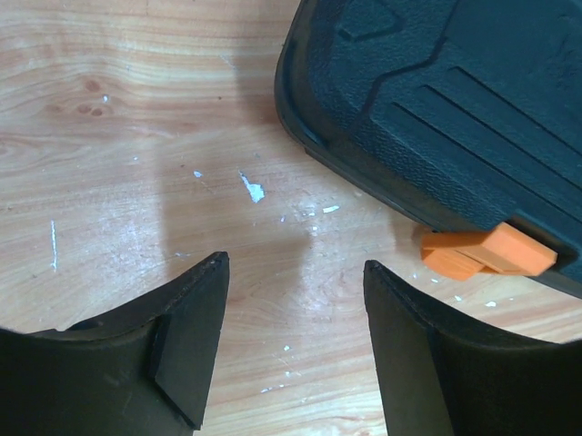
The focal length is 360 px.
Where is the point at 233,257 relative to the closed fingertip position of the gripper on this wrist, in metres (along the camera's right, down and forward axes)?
(-0.031, 0.000, 0.029)

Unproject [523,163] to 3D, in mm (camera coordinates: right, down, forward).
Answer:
(88, -23, 137)

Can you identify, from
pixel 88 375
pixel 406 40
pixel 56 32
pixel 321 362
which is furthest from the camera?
pixel 321 362

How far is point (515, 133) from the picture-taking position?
0.14 metres

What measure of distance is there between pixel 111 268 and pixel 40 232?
3.3cm

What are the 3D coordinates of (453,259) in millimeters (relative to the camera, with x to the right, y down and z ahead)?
(79, 19, 179)

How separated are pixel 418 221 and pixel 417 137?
5.8cm

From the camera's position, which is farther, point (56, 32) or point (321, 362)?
point (321, 362)

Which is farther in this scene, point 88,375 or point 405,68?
point 405,68

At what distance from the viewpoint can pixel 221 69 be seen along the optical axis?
0.551 feet

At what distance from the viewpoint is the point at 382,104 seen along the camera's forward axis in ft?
0.39

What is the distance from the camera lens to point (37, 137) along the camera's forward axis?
15.2 centimetres

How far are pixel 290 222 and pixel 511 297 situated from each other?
15.6cm

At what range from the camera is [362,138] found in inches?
4.84

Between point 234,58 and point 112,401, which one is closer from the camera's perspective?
point 112,401

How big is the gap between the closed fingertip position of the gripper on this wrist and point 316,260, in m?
0.04

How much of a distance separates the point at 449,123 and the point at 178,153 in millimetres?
118

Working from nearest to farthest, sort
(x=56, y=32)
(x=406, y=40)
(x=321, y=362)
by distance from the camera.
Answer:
(x=406, y=40), (x=56, y=32), (x=321, y=362)

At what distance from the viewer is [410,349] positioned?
3.34 inches

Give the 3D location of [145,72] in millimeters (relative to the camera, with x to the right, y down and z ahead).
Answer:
(-68, -68, 160)

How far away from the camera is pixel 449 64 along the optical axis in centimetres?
12.5

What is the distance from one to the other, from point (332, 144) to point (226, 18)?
0.285 feet

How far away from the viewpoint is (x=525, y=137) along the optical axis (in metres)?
0.14

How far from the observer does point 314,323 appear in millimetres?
194

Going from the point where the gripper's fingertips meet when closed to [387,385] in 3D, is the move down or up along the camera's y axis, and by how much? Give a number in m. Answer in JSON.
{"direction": "down", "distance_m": 0.031}

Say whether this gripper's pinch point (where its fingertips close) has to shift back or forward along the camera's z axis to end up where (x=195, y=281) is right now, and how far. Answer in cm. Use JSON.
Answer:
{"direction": "back", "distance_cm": 4.0}

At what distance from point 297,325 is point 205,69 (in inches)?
5.41
